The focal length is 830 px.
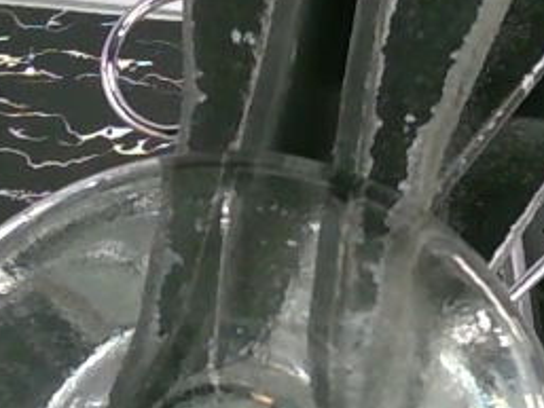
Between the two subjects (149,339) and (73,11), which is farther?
(73,11)

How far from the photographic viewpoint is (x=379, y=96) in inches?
2.94

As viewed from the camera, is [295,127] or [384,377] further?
[295,127]

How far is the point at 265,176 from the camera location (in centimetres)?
7.4

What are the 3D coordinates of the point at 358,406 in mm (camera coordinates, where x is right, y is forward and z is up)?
(7, 63, -16)

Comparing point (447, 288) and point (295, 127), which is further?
point (295, 127)

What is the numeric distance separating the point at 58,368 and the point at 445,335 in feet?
0.104

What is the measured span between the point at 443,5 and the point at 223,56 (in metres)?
0.021

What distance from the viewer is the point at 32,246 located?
7.1cm

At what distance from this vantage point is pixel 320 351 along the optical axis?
66mm

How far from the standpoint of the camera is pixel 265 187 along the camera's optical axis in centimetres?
7.3

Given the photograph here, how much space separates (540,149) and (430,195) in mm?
52

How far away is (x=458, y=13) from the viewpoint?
73mm

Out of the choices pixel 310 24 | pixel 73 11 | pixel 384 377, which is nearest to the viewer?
pixel 384 377

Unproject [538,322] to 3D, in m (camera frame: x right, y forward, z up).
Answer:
(0.187, 0.565, -0.083)

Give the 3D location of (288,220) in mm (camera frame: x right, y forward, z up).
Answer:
(1, 71, -2)

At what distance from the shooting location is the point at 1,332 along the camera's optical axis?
0.068 metres

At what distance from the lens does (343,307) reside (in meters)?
0.067

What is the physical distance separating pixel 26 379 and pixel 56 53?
626mm

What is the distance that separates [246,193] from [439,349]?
2.2cm

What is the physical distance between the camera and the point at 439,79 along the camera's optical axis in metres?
0.074

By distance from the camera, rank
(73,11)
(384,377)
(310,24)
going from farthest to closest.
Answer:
(73,11) > (310,24) > (384,377)
